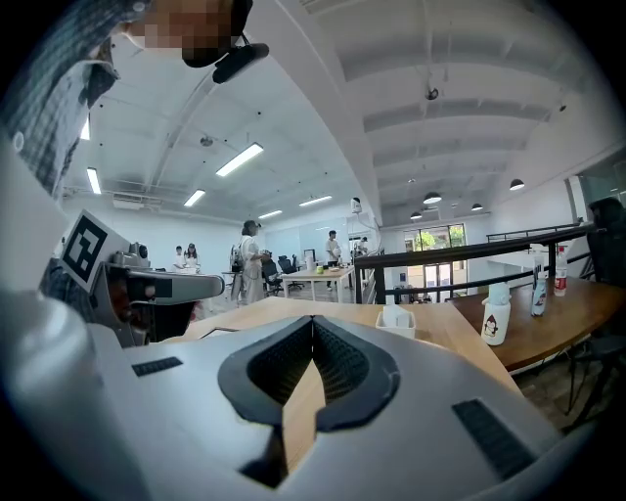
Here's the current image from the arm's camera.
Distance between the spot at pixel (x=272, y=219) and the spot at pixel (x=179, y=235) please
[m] 3.712m.
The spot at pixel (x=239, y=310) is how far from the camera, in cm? 81.5cm.
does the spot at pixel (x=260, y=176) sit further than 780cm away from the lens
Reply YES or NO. NO.
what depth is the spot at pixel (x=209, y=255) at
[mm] 4962mm.
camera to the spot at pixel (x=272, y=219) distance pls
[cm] 630.7cm.
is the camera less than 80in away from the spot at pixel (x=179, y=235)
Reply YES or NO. NO.
